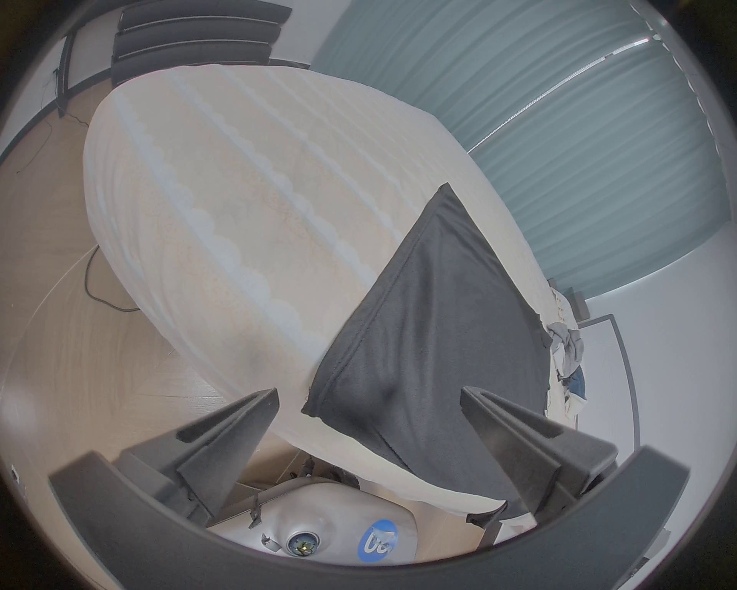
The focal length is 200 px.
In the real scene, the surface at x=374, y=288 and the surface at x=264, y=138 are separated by nineteen centimetres, point to point.
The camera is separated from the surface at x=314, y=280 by fourteen centimetres.
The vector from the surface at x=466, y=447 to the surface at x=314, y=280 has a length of twenty-three centimetres.
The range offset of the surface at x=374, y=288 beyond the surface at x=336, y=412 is five centimetres.
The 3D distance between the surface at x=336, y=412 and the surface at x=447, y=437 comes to twelve centimetres.
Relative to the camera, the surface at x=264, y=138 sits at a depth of sixteen centimetres.
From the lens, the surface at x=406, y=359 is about sixteen centimetres away.
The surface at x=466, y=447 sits seventeen centimetres from the camera.
